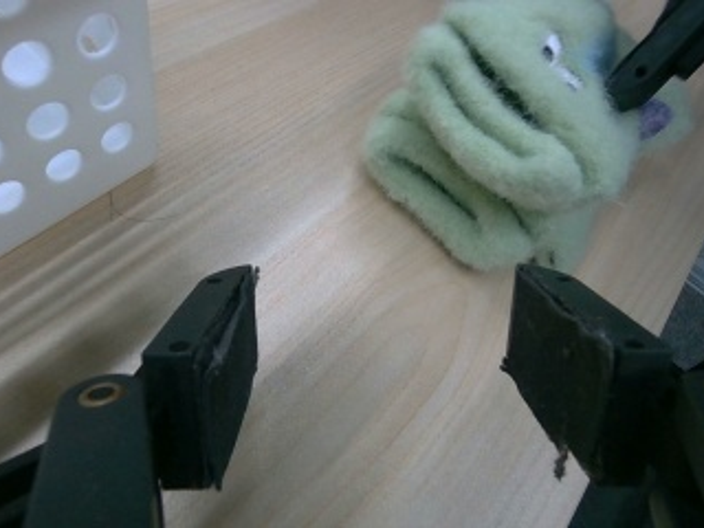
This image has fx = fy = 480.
Q1. Range to the toy seen at (x=498, y=122)? Give it in cm. Leave out the unit.
A1. 13.8

Q2. Tell me: the point at (x=390, y=260) or the point at (x=687, y=491), which is nearer the camera?
A2. point at (x=687, y=491)

Q3. Is the point at (x=322, y=370) at a shallower depth than the point at (x=586, y=227)? Return a boolean.
A3. True

Q4. the depth at the point at (x=58, y=381)? Give it in cm. Leave out the unit.
A4. 11.2

Q5. Depth of the point at (x=73, y=196) from the viewer? Give it in cm. Leave out the unit.
A5. 12.6

Q6. Tell me the distance between the toy seen at (x=498, y=122) and the point at (x=586, y=227). Give it in cm. Leave out the unit.
A6. 6.2

Q7. What's the straight distance from the point at (x=322, y=370) over to the point at (x=73, y=196)? Give it in cm. Leave out the unit.
A7. 8.1

Q8. what depth is the point at (x=67, y=183) at
Give it in cm. Leave out the unit.
A8. 12.1

